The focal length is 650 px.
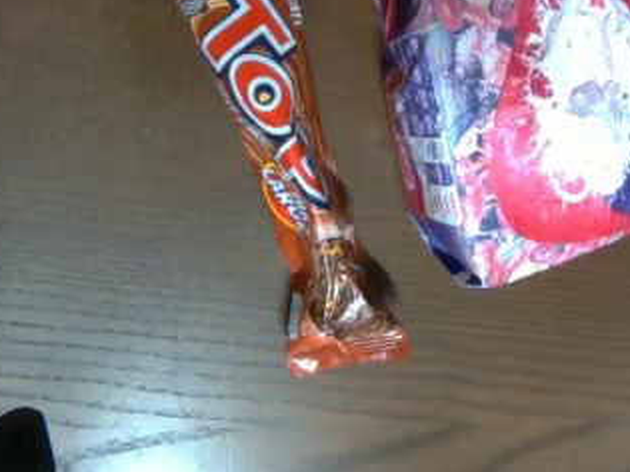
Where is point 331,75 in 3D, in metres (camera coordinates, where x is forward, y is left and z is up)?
(0.272, -0.007, 0.068)

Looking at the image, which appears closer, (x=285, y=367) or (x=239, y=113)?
(x=239, y=113)

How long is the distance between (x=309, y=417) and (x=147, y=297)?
0.093 meters

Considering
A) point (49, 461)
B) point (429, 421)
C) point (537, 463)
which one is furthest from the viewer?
point (537, 463)

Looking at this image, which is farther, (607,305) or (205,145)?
(607,305)

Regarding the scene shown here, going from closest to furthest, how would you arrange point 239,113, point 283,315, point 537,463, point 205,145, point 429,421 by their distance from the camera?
point 239,113 < point 205,145 < point 283,315 < point 429,421 < point 537,463

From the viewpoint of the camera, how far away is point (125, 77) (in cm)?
25.3

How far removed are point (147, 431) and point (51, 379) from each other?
46 millimetres

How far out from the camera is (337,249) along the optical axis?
0.254 metres

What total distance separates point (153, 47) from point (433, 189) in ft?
0.397

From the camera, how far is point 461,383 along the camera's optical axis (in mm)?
319

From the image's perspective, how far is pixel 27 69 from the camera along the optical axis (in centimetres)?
24.5

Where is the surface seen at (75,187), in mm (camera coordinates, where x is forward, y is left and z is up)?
(258, 92, 19)

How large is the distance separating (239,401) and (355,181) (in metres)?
0.110

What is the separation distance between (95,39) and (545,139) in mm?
172

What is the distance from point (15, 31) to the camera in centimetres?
24.1

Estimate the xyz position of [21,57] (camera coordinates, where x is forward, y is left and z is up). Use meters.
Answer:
(0.243, 0.108, 0.066)

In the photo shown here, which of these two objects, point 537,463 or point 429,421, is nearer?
point 429,421

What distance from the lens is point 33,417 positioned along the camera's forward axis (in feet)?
0.315

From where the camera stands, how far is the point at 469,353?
0.316m

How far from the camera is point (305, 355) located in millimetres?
274

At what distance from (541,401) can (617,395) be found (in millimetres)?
48

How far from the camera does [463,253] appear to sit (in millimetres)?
246
